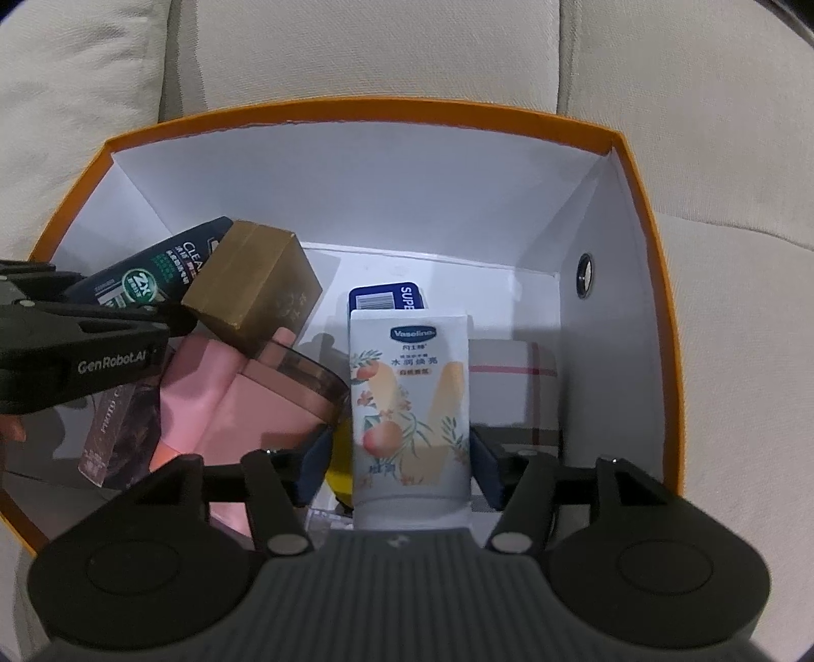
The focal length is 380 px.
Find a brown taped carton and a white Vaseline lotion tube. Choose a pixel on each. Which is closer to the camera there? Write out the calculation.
Brown taped carton: pixel (255, 290), depth ≈ 16.4 cm
White Vaseline lotion tube: pixel (409, 402), depth ≈ 12.7 cm
Compare the depths: 12.7 < 16.4
Answer: white Vaseline lotion tube
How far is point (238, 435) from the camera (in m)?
0.140
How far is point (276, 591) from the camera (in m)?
0.043
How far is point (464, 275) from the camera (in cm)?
22.7
